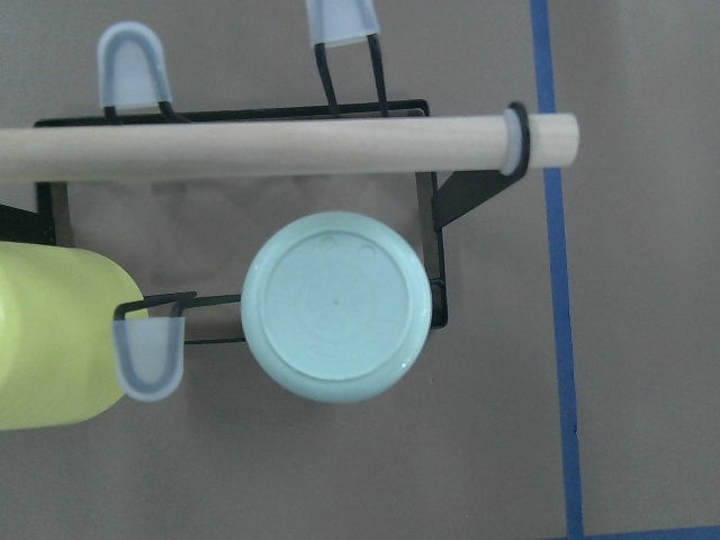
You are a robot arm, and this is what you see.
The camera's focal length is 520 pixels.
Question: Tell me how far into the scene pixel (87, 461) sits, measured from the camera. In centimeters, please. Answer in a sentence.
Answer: The camera depth at pixel (87, 461) is 31.1 cm.

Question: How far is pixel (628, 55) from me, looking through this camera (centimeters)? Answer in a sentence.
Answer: As far as I can tell, pixel (628, 55) is 31.3 cm from the camera.

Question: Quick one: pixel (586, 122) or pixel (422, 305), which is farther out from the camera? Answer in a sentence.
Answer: For pixel (422, 305) versus pixel (586, 122), the deeper object is pixel (586, 122).

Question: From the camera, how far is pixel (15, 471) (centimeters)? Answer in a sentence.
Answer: The distance from the camera to pixel (15, 471) is 31.0 cm.

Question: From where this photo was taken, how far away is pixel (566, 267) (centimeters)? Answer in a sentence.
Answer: Measured from the camera, pixel (566, 267) is 31.2 cm away.

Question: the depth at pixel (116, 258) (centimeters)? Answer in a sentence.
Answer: In this image, the depth of pixel (116, 258) is roughly 30.9 cm.

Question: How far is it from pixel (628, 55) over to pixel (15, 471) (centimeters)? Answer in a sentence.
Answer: Pixel (15, 471) lies at a distance from pixel (628, 55) of about 44.5 cm.

